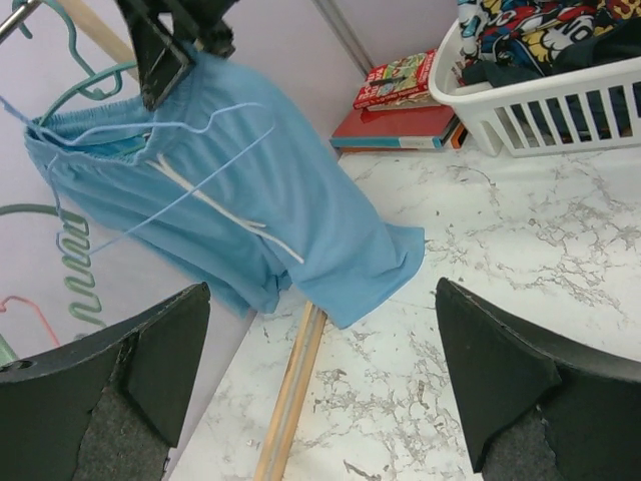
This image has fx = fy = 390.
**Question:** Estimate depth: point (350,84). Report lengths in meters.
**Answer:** Point (350,84) sits about 0.961 m away.

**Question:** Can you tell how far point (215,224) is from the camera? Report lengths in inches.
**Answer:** I'd estimate 23.6 in.

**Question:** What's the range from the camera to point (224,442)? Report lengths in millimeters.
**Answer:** 683 mm.

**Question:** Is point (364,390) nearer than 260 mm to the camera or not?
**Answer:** No.

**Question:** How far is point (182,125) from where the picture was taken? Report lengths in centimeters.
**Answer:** It's roughly 41.7 cm from the lens.

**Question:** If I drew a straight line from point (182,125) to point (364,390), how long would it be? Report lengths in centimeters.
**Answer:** Estimated: 43.0 cm.

